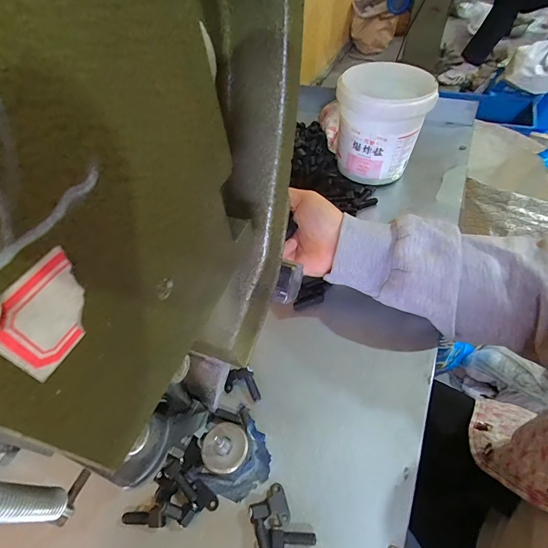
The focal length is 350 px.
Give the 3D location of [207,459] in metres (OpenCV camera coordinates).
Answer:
(-0.056, 0.156, 0.292)

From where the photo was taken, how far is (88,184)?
0.215 ft

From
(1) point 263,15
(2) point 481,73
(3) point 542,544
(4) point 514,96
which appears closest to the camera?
(1) point 263,15

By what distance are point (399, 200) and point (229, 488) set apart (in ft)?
1.326

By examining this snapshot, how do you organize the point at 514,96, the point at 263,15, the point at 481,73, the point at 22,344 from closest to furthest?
the point at 22,344 → the point at 263,15 → the point at 514,96 → the point at 481,73

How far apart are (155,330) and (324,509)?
0.263m

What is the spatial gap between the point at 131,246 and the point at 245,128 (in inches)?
3.63

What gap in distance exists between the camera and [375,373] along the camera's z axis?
34.6 centimetres

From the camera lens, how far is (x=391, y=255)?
0.330 metres

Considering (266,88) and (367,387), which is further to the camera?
(367,387)

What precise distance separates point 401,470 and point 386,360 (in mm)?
98

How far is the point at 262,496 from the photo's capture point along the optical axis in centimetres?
28.7

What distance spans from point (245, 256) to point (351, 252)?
197mm

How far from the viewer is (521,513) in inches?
11.98

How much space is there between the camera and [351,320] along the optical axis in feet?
1.366

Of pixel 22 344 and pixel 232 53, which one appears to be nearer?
pixel 22 344

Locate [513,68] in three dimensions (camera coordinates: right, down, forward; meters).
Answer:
(1.150, -0.986, 1.662)

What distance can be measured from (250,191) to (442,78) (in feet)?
8.821

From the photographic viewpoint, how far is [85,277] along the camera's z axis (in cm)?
7.0

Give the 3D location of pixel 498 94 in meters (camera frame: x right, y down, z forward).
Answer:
(1.147, -0.916, 1.774)

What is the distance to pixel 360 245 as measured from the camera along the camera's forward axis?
33.8cm

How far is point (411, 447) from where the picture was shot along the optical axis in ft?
0.987
